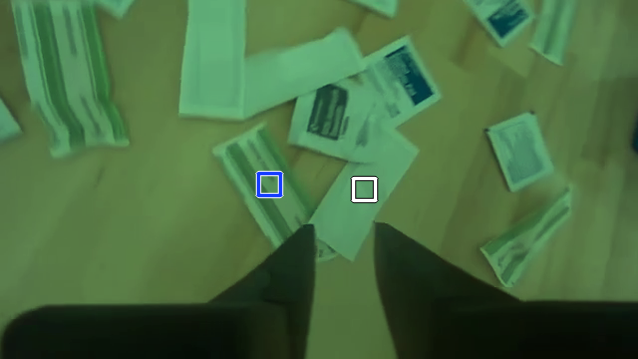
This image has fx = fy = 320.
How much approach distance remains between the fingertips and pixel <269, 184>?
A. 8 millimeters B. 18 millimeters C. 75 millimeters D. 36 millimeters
C. 75 millimeters
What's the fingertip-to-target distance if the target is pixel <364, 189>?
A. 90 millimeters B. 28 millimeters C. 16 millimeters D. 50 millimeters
A. 90 millimeters
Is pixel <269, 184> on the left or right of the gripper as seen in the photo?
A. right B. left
B. left
